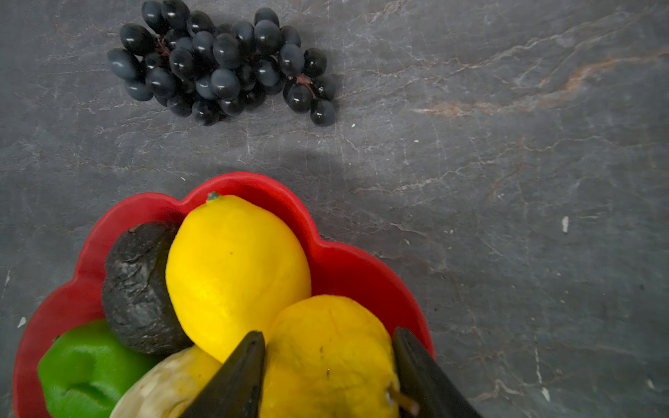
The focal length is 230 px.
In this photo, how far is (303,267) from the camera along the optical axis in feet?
0.40

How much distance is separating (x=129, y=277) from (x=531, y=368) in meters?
0.22

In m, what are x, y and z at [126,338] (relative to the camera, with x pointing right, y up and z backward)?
(-0.110, -0.067, -0.128)

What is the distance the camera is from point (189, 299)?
104 mm

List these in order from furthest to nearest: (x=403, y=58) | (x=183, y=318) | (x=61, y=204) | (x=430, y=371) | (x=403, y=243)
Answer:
1. (x=61, y=204)
2. (x=403, y=58)
3. (x=403, y=243)
4. (x=183, y=318)
5. (x=430, y=371)

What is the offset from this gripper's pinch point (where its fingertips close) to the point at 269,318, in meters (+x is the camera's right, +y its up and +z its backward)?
(-0.027, 0.004, -0.011)

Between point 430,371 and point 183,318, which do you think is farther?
point 183,318

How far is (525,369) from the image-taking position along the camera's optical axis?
0.13 m

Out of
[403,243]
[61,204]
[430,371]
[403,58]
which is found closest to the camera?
[430,371]

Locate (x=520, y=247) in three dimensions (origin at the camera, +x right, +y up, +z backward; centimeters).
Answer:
(11.7, -2.2, -14.2)

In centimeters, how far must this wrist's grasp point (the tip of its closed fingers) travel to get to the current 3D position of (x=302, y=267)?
3.7

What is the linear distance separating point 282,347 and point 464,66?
7.83 inches

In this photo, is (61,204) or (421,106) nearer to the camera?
(421,106)

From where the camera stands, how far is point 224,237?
104 millimetres

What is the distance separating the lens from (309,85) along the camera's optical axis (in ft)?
0.56

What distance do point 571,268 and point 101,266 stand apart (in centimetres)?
29.0

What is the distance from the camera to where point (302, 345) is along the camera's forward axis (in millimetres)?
79

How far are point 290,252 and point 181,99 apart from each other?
147mm

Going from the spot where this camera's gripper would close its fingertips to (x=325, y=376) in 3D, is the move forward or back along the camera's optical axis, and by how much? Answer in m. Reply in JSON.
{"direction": "back", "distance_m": 0.022}

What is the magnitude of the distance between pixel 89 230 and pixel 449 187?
0.31 metres

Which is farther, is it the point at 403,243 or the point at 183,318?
the point at 403,243

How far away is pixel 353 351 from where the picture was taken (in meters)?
0.08

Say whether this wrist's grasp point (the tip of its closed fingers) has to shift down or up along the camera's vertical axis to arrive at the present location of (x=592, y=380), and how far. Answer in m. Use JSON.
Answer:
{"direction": "down", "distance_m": 0.036}

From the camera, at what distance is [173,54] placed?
152mm

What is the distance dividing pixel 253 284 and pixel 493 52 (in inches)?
8.21

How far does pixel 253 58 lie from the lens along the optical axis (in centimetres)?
16.6

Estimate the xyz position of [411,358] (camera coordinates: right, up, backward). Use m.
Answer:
(0.028, -0.046, -0.076)
